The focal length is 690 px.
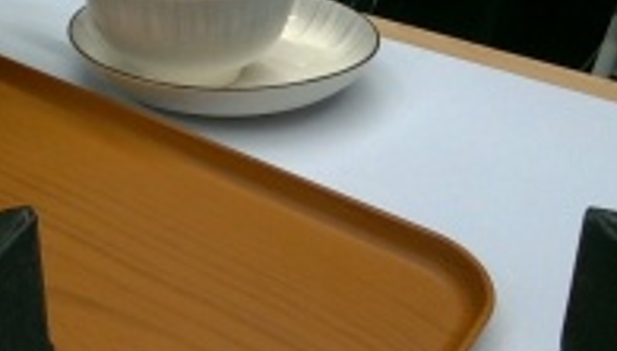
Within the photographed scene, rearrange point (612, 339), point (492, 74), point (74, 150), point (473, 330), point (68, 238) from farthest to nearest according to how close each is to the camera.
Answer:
point (492, 74)
point (74, 150)
point (68, 238)
point (473, 330)
point (612, 339)

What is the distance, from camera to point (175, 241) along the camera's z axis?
0.880 ft

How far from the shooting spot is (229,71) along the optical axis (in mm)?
366

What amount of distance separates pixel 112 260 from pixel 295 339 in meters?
0.08

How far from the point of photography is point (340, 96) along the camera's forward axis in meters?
0.40

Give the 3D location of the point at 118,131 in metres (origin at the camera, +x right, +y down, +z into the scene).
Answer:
(-0.095, -0.022, 0.337)

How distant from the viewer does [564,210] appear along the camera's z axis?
0.32m

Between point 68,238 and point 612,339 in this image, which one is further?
point 68,238

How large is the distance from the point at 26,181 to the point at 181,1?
11.0cm

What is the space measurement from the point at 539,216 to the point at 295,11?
21.8 cm

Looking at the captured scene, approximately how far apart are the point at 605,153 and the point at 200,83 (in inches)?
8.42

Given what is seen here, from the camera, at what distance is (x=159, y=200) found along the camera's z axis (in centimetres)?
29.1

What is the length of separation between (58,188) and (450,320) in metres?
0.17

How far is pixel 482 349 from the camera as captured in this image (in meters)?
0.24

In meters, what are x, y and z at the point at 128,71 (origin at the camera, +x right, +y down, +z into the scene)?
(-0.096, -0.055, 0.362)

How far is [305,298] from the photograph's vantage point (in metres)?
0.25

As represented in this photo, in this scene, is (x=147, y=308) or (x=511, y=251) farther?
(x=511, y=251)

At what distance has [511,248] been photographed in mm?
294

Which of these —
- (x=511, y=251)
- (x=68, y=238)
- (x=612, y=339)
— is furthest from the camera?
(x=511, y=251)

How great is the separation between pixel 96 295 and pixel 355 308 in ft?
0.30

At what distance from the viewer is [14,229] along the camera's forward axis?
86 mm

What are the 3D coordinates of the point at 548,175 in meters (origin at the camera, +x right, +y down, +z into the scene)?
(0.116, 0.001, 0.349)

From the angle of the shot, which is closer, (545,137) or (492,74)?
(545,137)
